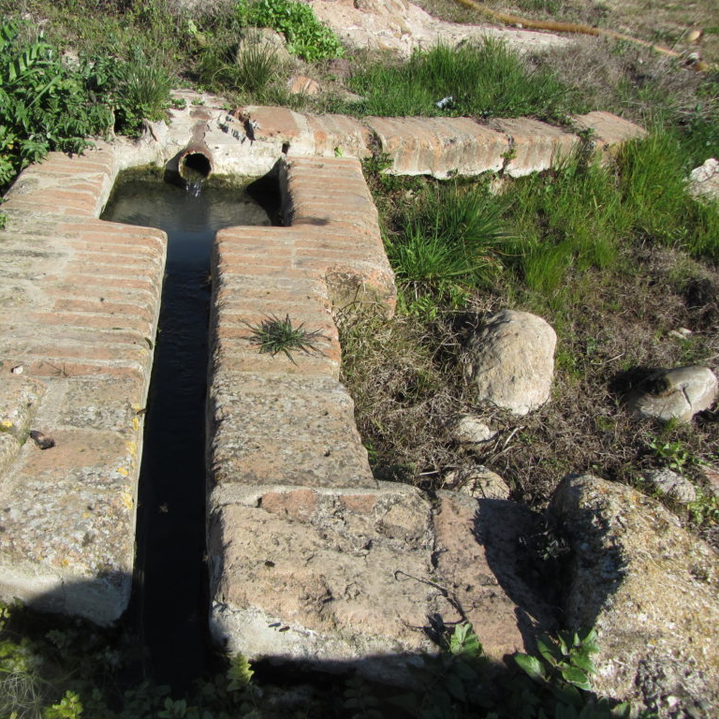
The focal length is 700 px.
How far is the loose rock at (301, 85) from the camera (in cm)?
548.8
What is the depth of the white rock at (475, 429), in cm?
306.1
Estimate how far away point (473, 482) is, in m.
2.78
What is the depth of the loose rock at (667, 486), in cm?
288.7
